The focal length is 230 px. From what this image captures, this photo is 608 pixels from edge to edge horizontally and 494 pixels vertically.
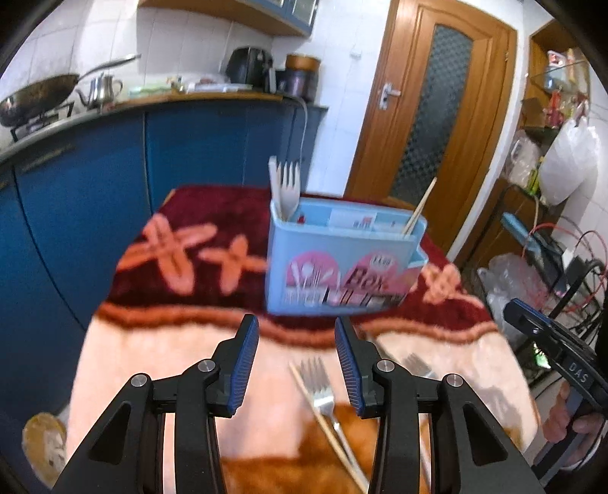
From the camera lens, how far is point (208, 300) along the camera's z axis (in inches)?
9.82

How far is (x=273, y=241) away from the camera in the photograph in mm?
216

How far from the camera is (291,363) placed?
0.677 feet

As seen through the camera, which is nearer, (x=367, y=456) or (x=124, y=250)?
(x=367, y=456)

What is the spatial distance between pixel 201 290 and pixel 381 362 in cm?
23.2

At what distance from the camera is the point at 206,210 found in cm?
38.9

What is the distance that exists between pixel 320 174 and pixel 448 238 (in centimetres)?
102.1

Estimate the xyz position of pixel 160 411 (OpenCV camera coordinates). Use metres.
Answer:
(-0.052, 0.057, 0.063)

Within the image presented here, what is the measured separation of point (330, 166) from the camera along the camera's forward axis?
1554 millimetres

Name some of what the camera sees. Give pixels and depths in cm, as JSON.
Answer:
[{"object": "table", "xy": [159, 364], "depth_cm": 17.4}]

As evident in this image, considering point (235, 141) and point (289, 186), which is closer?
point (289, 186)

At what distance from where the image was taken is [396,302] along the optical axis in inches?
11.34

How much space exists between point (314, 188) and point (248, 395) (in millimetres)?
1666

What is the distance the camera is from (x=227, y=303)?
253 millimetres

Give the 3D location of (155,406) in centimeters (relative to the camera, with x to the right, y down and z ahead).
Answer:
(-5.2, 5.3, 6.1)

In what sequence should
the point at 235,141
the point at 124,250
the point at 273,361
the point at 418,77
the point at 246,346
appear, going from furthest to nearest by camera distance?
the point at 418,77 > the point at 235,141 > the point at 124,250 > the point at 273,361 > the point at 246,346

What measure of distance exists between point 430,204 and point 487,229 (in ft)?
2.875

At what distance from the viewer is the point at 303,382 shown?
194mm
